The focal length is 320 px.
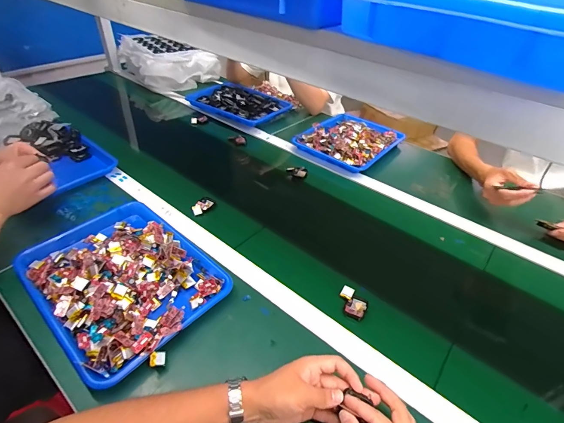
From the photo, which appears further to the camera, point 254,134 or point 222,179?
point 222,179

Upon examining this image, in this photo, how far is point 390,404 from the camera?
379 millimetres

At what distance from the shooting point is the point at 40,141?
2.675 ft

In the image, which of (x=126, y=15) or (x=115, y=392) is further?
(x=126, y=15)

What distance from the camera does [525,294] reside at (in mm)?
959

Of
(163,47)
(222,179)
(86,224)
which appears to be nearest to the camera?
(86,224)

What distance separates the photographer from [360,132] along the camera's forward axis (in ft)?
3.330

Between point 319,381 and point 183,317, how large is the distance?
0.715ft

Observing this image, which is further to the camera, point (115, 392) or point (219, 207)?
point (219, 207)

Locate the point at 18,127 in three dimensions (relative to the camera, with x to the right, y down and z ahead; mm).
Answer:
(-688, -218, 825)

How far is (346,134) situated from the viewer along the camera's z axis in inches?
39.29

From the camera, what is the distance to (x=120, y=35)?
1.261 meters

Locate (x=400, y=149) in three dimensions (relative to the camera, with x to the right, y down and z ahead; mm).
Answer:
(373, -195, 1024)

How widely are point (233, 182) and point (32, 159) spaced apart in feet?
4.932

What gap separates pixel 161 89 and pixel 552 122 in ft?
4.051

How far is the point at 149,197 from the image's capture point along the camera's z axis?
0.725 metres

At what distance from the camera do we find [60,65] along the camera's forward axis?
1695mm

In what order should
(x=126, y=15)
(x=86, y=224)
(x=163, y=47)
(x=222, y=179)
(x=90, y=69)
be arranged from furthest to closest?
(x=222, y=179) > (x=90, y=69) > (x=163, y=47) > (x=86, y=224) > (x=126, y=15)

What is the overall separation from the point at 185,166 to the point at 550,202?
5.715ft

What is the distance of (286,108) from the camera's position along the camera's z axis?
1.109 meters

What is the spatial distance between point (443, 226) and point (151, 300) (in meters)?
0.622

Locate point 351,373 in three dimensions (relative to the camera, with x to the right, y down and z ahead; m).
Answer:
(0.085, 0.198, 0.396)

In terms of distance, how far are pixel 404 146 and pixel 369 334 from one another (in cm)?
67.9
